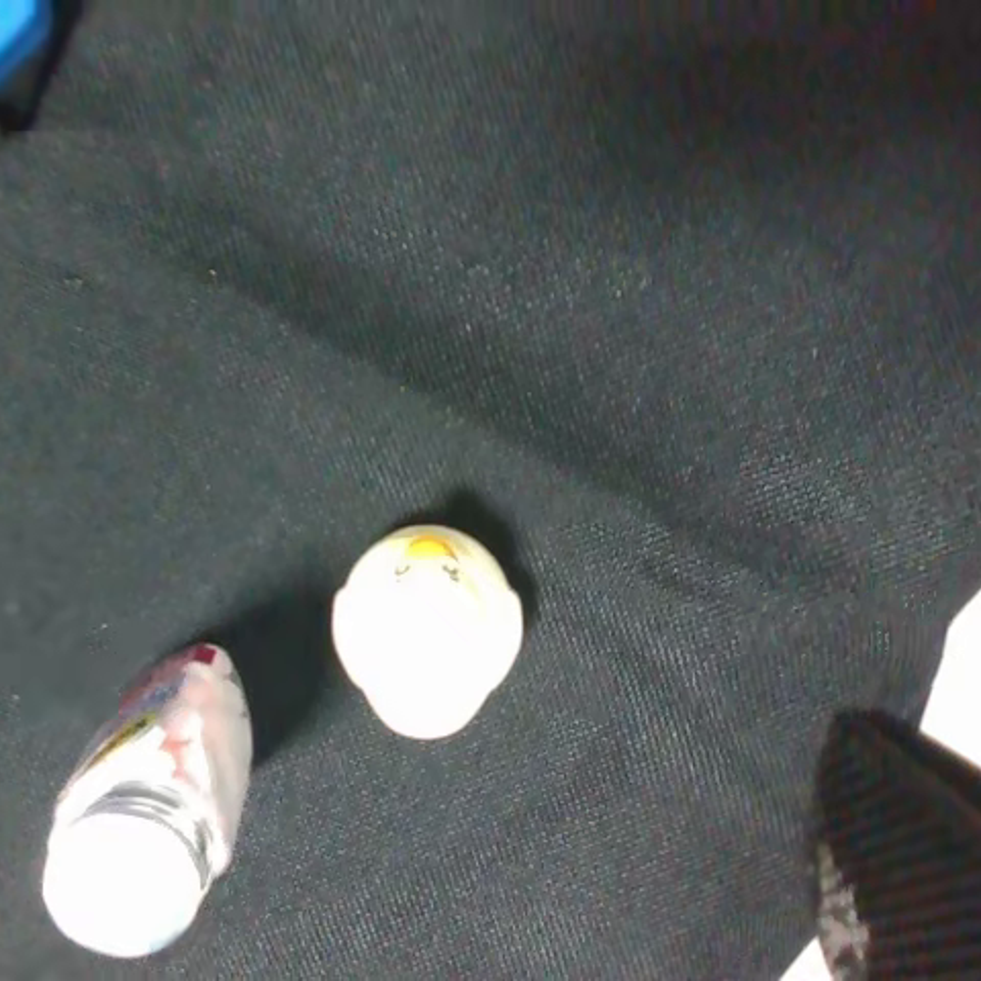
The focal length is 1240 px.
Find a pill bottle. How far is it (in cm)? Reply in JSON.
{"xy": [146, 822], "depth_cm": 25.1}
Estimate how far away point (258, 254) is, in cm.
30.3
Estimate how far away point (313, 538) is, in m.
0.320
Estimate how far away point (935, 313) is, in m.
0.300
